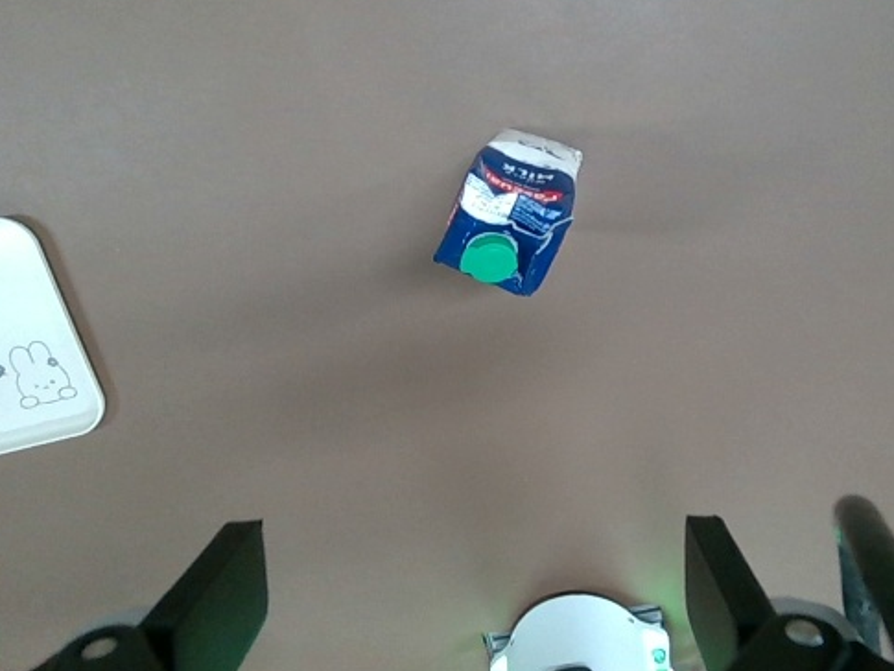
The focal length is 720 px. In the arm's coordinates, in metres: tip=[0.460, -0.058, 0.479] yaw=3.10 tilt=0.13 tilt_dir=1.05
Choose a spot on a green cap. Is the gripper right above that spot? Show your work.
Green cap: at (487, 258)
Where the gripper would land: (528, 255)
Gap right in the image ≈ -0.025 m
Gap up in the image ≈ 0.000 m
Image right, in the arm's axes = (cos(yaw), sin(yaw)) = (cos(3.10), sin(3.10)) = (-0.999, 0.042)
Image up, in the arm's axes = (-sin(yaw), cos(yaw)) = (-0.042, -0.999)
Move = gap right × image right + gap up × image up = -0.025 × (-0.999, 0.042) + 0.000 × (-0.042, -0.999) = (0.025, -0.001) m
Goal = tip + move = (0.460, -0.058) + (0.025, -0.001) = (0.485, -0.059) m
Distance to move = √(0.025² + (-0.001)²) = 0.025 m
Lined up (within 0.02 m)? 0.025 ≥ 0.02, so no
